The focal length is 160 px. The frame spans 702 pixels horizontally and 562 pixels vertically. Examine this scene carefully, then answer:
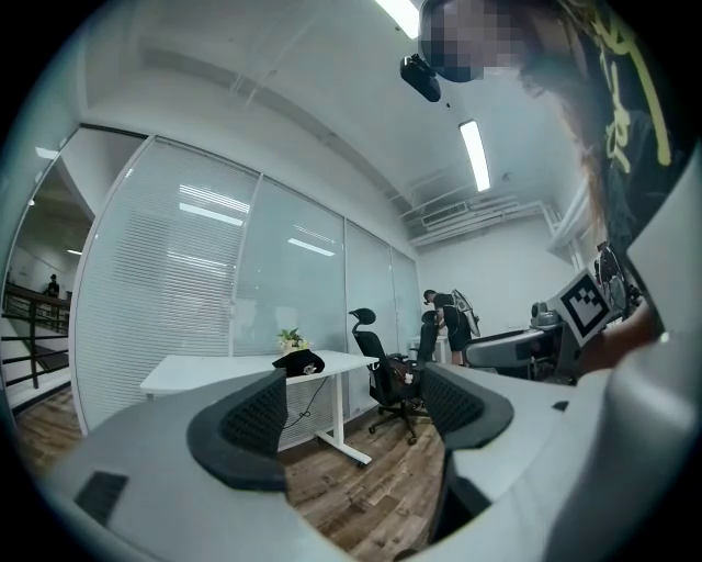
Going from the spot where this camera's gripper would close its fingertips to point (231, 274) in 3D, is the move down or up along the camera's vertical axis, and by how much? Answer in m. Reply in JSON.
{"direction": "up", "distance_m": 0.118}

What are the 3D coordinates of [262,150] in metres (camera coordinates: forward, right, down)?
(1.301, -0.963, -1.382)

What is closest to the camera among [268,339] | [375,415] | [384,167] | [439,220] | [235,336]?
[235,336]

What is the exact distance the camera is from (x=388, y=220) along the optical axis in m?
2.968

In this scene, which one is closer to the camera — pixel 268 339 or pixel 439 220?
pixel 268 339

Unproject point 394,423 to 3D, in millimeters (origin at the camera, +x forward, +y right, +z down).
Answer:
(1357, 390, 1410)

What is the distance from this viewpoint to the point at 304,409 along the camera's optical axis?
1126 mm

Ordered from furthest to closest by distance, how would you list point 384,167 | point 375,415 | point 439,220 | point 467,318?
point 439,220 → point 384,167 → point 467,318 → point 375,415

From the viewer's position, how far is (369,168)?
248.9 centimetres

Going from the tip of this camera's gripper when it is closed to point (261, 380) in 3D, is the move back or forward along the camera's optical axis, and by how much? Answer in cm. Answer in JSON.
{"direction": "back", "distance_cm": 4.1}

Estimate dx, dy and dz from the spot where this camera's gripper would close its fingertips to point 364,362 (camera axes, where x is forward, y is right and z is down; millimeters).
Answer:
(855, 48, 435)

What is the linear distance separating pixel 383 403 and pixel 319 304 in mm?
1055

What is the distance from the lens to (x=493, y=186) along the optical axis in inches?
86.48

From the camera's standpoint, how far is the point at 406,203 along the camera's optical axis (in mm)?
3226

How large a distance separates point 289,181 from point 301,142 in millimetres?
806

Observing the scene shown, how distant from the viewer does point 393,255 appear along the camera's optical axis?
283.9cm

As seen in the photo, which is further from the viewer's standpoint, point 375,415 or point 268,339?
point 375,415

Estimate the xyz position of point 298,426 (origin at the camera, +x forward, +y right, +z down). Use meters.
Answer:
(1.052, -0.459, 1.154)

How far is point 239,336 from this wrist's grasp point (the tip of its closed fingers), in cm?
122.0

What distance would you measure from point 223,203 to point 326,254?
1.057 metres

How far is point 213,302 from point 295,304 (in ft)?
2.078

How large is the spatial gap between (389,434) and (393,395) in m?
0.443

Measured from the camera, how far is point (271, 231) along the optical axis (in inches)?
51.06

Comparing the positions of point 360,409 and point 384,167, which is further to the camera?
point 384,167

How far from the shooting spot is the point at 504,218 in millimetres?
2318

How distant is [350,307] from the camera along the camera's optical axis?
5.941ft

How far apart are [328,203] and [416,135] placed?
1632 millimetres
